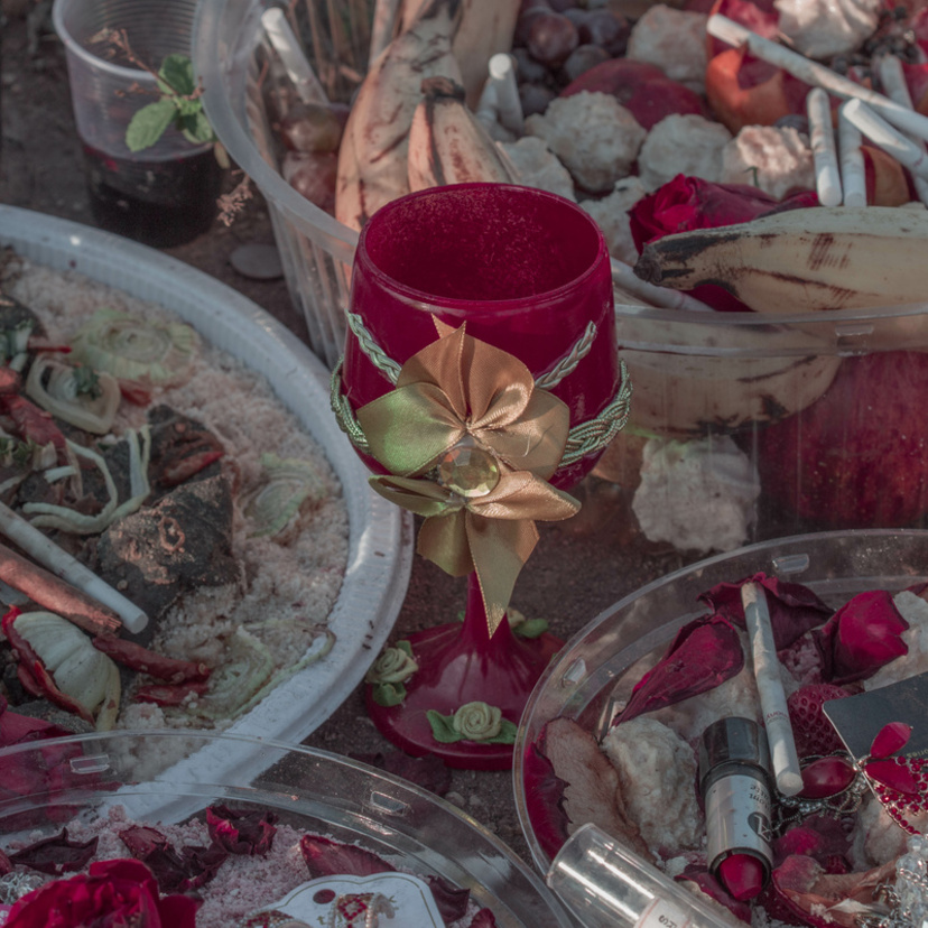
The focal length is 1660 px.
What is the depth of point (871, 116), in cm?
62.4
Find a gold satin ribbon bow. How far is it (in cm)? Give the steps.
Pixel: (471, 458)
Edges: (437, 322), (504, 615)
Apparent span = sqrt((504 - 437)^2 + (615 - 322)^2) = 301 px
Physical span: about 8.2 cm
Distance from the camera = focal length * physical span / apparent span = 1660 * 8.2 / 301 = 45.2 cm
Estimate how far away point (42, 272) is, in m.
0.700
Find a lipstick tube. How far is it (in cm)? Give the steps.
Pixel: (738, 804)
Edges: (731, 716), (742, 900)
Apparent span = sqrt((742 - 731)^2 + (900 - 716)^2) = 184 px
Physical span: about 4.9 cm
Distance from the camera = focal length * physical span / apparent span = 1660 * 4.9 / 184 = 44.2 cm
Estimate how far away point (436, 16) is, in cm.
68.1
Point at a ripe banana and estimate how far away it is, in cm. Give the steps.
Pixel: (452, 141)
Edges: (423, 81), (483, 181)
Apparent span = sqrt((483 - 423)^2 + (181 - 81)^2) = 117 px
Physical span: about 4.2 cm
Distance from the camera = focal length * physical span / apparent span = 1660 * 4.2 / 117 = 59.6 cm
